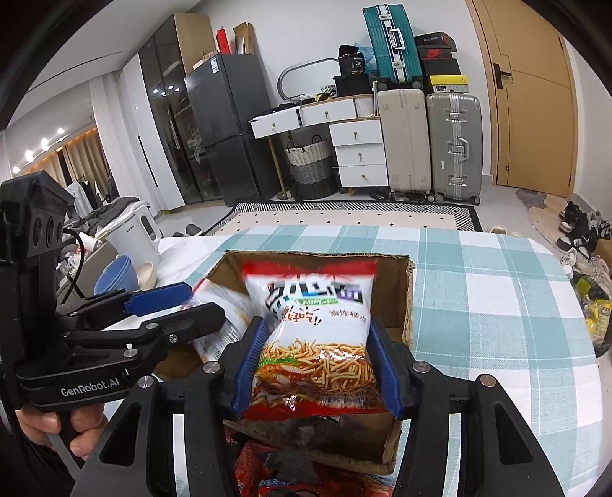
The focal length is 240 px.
further back: the spot at pixel (395, 223) or the spot at pixel (117, 271): the spot at pixel (395, 223)
camera depth of the spot at pixel (447, 166): 4.6 feet
estimated depth of the spot at pixel (324, 234): 1.7 feet
the spot at pixel (239, 159) camera range: 6.9 feet
the spot at pixel (117, 271) to the spot at pixel (395, 223) dist: 4.9 feet
range to the spot at pixel (415, 274): 1.2 feet
depth reading for the spot at pixel (432, 144): 4.4 feet
